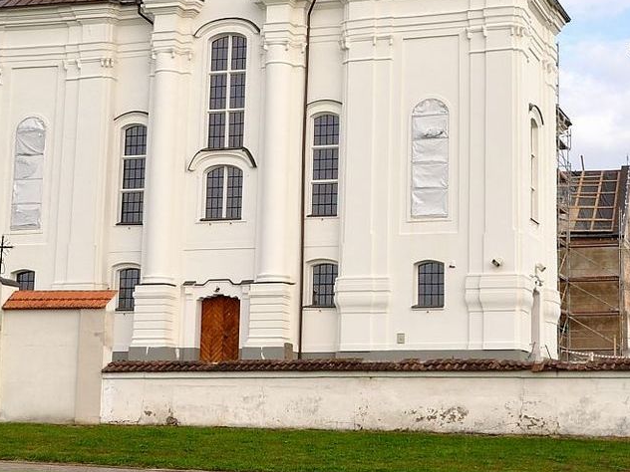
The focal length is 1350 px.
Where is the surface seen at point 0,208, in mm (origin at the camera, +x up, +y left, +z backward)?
(822, 8809, -39824)

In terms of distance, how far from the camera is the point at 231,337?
3737 cm

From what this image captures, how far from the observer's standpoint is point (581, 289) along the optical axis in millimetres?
49281

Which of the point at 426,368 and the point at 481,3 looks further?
the point at 481,3

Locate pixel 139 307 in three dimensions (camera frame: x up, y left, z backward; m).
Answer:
(-1.87, 4.62, -37.16)

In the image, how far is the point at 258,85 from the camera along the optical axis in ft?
124

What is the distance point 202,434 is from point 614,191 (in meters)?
30.2

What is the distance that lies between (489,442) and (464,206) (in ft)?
37.8

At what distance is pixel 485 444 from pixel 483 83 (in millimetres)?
13653

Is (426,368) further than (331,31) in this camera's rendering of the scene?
No

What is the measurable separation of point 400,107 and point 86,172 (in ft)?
30.4

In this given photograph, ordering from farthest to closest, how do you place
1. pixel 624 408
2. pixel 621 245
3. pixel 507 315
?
pixel 621 245 → pixel 507 315 → pixel 624 408

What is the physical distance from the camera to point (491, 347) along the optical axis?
33832 millimetres

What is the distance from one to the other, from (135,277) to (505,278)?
10650mm

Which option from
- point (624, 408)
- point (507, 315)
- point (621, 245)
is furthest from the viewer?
point (621, 245)

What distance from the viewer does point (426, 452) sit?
22.7 m

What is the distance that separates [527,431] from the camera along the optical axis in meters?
25.7

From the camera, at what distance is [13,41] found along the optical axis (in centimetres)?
4066

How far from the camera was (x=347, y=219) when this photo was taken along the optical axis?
118 feet

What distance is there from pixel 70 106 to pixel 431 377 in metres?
17.3

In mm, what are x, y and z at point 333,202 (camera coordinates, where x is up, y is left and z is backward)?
(911, -520, -36778)

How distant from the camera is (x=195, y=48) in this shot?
3860 cm

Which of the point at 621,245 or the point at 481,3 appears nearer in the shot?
the point at 481,3
